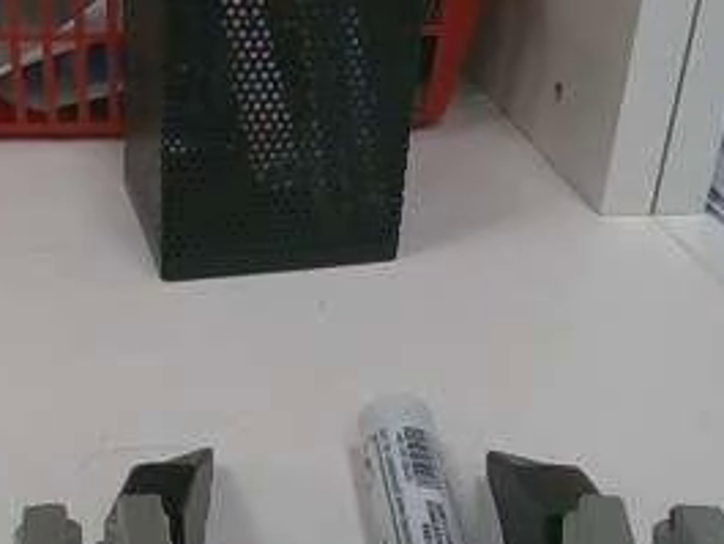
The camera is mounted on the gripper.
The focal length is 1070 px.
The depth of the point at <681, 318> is 30.5 centimetres.
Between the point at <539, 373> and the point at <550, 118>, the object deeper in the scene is the point at <550, 118>.
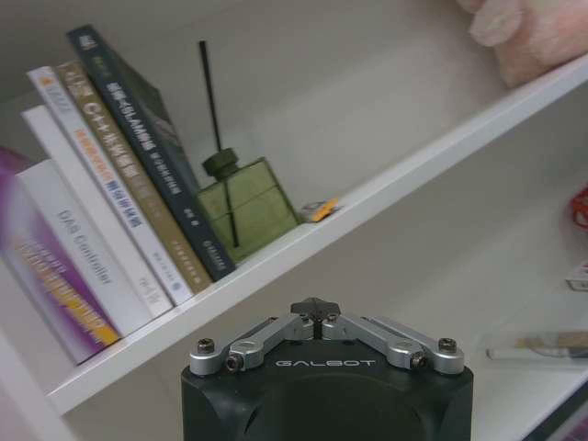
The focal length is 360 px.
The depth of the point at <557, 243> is 66.7 centimetres.
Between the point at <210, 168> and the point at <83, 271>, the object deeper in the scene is the point at <210, 168>.
